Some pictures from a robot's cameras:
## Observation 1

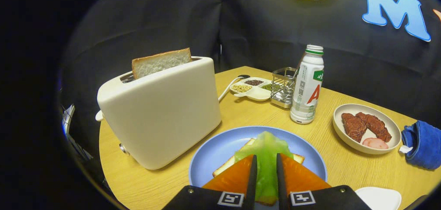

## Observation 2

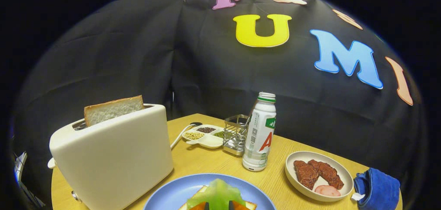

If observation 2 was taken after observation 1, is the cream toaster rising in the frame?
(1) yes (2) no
2
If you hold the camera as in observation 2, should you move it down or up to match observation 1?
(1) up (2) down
2
